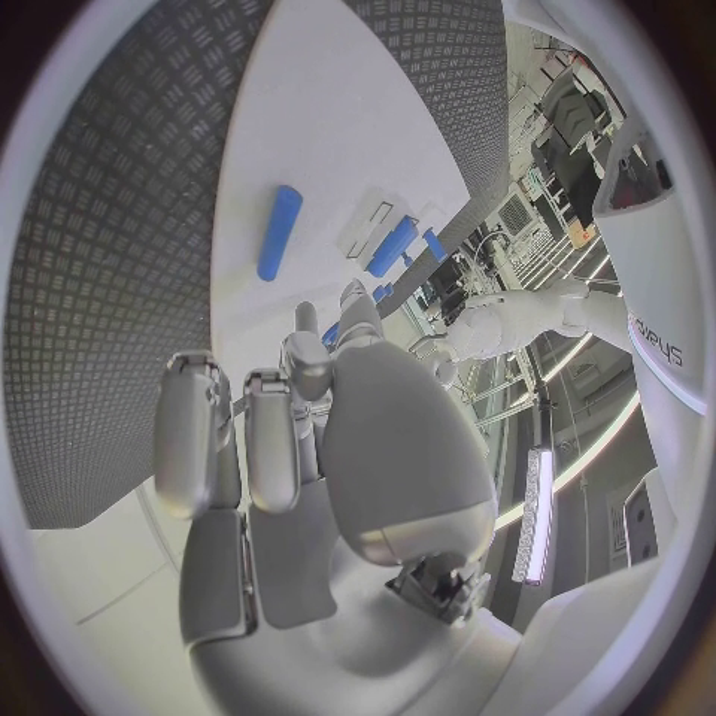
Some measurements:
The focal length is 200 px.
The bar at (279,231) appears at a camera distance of 3.9 inches.
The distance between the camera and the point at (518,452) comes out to 80.2 inches.
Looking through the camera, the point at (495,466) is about 79.9 inches away.
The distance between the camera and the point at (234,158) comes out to 2.7 inches.
